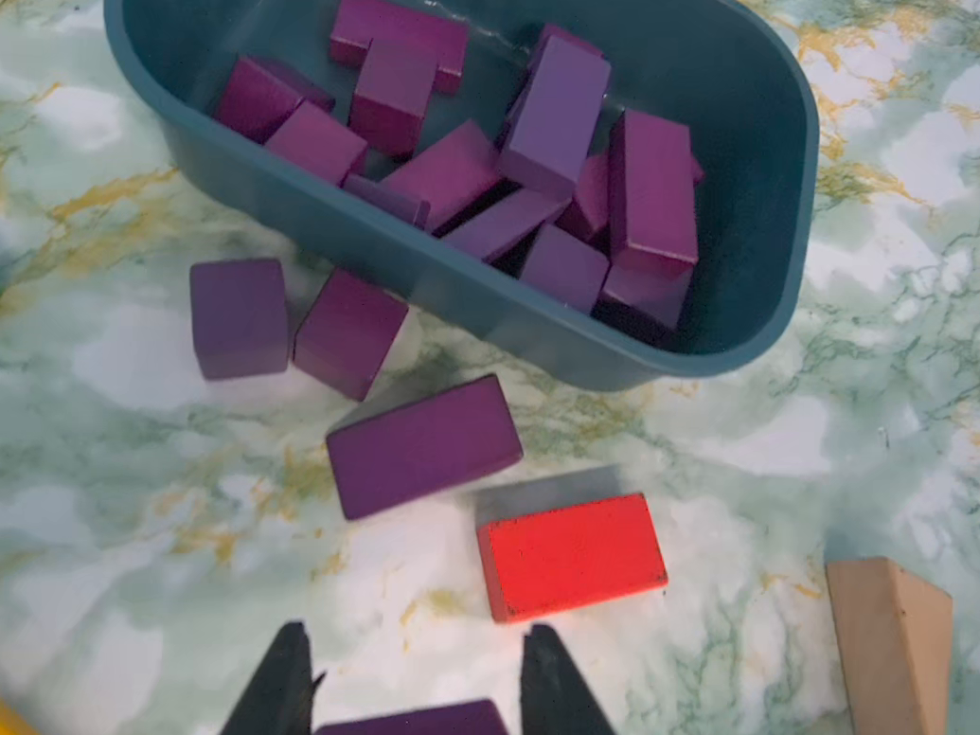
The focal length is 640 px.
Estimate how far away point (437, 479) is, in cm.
21.6
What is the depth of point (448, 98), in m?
0.290
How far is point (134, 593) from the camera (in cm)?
19.6
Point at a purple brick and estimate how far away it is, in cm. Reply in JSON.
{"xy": [447, 438], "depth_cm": 21.9}
